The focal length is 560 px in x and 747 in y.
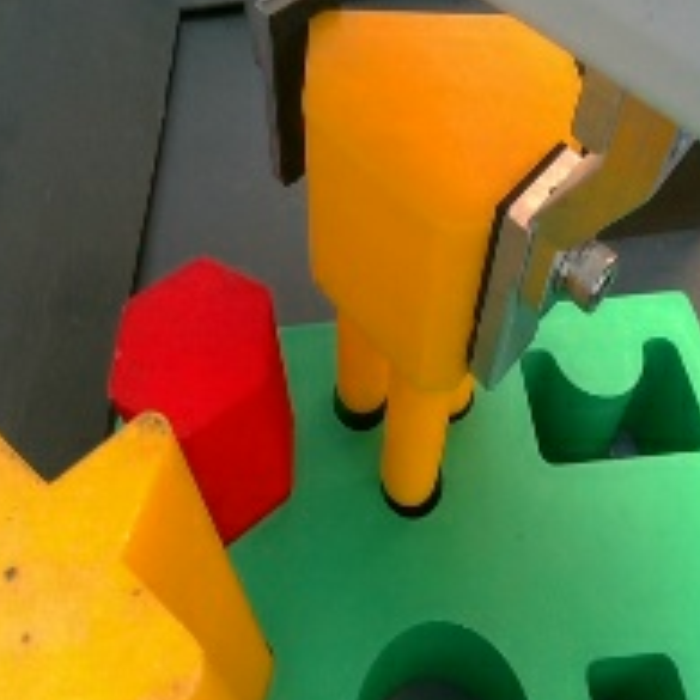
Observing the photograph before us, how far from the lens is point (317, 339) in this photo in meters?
0.228

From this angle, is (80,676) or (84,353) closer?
(80,676)

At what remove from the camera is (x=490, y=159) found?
118 mm

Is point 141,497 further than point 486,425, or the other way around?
point 486,425

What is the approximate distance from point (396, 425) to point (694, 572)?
0.103 metres

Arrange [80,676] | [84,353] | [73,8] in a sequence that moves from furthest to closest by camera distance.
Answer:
[73,8] → [84,353] → [80,676]

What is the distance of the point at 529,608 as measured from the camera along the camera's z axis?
0.570ft

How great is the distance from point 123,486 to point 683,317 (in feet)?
0.720

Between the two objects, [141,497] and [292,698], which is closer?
[141,497]

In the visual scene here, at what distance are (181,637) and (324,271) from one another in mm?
91

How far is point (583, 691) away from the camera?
162 mm

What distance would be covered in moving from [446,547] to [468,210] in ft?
0.338

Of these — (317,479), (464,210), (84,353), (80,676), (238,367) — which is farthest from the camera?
(84,353)

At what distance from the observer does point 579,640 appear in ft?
0.552

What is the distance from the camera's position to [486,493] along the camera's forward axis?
192mm

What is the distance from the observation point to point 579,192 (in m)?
0.100

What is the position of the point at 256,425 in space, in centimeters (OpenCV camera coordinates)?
(-2.7, 1.7, 16.5)

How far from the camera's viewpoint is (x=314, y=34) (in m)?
0.138

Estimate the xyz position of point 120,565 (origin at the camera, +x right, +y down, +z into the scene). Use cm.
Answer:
(-3.3, 2.3, 8.1)

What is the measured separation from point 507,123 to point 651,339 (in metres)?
0.131

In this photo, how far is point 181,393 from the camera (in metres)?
0.157

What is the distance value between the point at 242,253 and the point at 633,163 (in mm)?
259

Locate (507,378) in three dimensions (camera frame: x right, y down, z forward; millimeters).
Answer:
(60, 8, 213)
